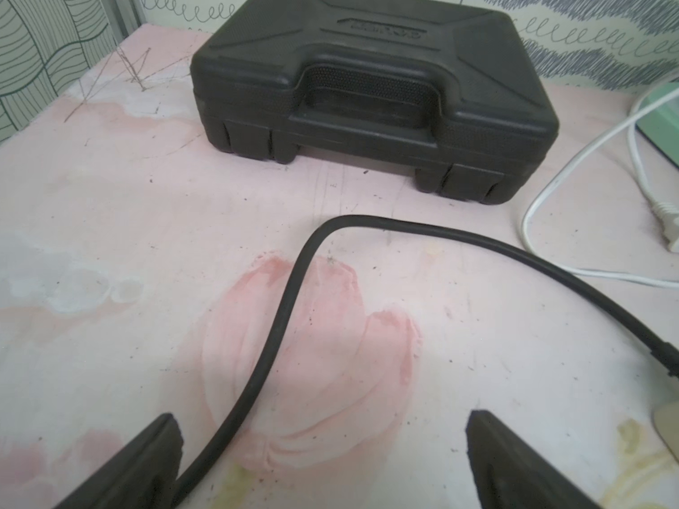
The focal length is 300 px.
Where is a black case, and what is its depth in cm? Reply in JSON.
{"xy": [397, 79], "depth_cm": 20.7}
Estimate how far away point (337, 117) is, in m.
0.201
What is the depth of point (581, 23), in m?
0.331
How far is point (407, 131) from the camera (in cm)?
19.7
